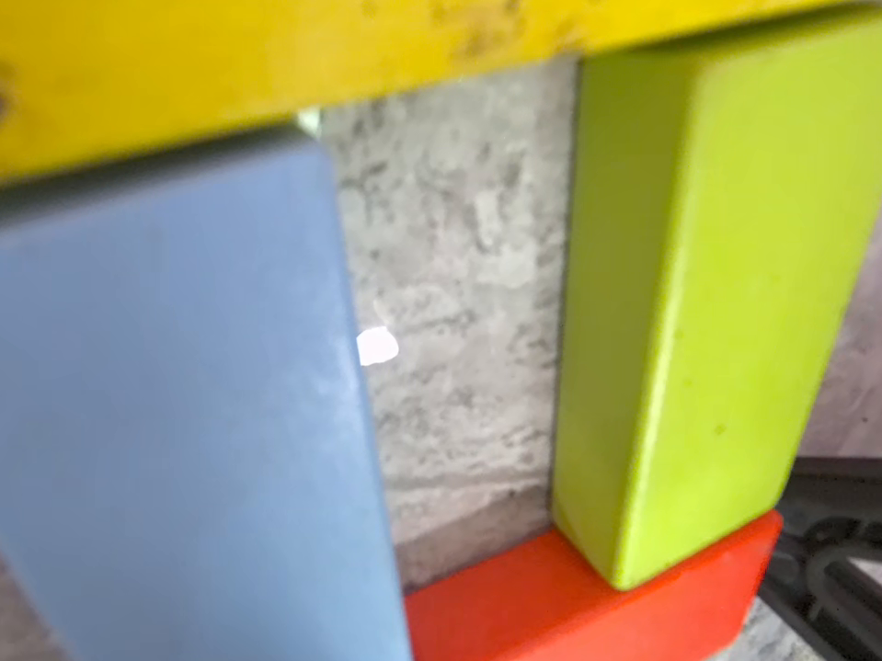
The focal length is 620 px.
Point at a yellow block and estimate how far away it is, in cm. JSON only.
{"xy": [739, 131], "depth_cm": 5.3}
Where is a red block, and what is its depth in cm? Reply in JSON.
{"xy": [537, 648], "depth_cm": 7.9}
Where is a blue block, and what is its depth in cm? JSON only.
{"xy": [108, 326], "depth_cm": 3.8}
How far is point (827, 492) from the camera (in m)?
0.097
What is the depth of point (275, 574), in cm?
5.4
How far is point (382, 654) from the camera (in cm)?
6.5
